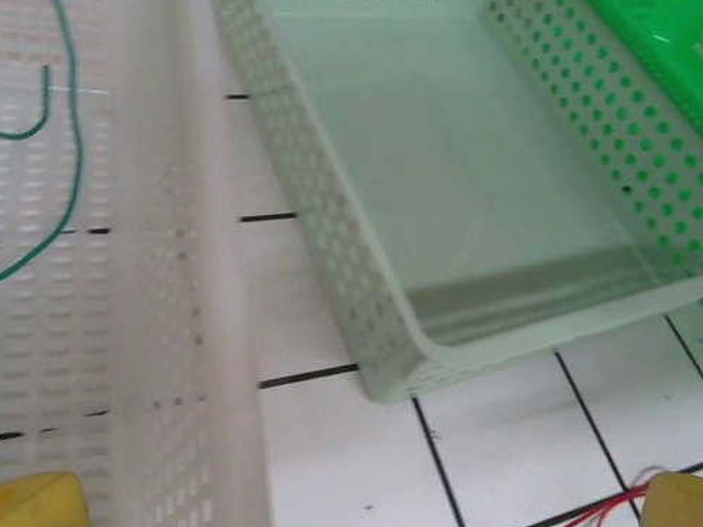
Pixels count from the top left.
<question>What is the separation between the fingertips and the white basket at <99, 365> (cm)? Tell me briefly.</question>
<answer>roughly 20 cm</answer>
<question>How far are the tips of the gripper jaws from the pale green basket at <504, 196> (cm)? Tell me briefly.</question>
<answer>Around 33 cm to the pale green basket at <504, 196>.</answer>
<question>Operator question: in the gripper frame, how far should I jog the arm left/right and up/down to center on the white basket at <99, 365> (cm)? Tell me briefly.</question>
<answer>Shift 12 cm left and 7 cm down.</answer>
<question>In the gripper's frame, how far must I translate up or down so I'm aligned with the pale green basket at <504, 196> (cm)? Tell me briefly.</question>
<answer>Shift 4 cm down.</answer>
